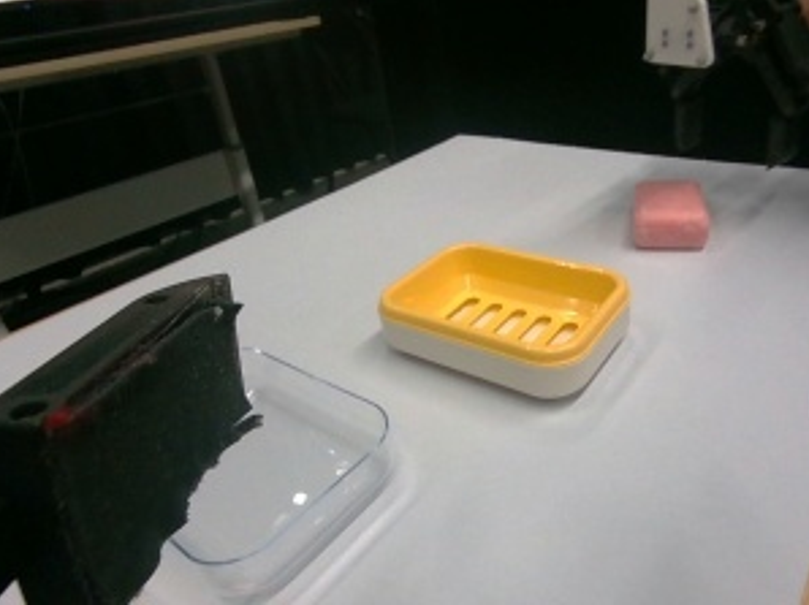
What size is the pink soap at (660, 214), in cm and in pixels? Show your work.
True span: about 5.1 cm
Opposite edges: (633, 214), (707, 214)
Span in pixels = 707 - 633 = 74 px
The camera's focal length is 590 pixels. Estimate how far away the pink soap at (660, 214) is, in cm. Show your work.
Distance from the camera = focal length * true span / span in pixels = 590 * 5.1 / 74 = 40.7 cm
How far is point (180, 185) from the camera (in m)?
1.798
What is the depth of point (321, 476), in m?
0.275
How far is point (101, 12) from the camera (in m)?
1.668
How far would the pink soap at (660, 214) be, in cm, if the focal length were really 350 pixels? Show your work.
Distance from the camera = focal length * true span / span in pixels = 350 * 5.1 / 74 = 24.1 cm
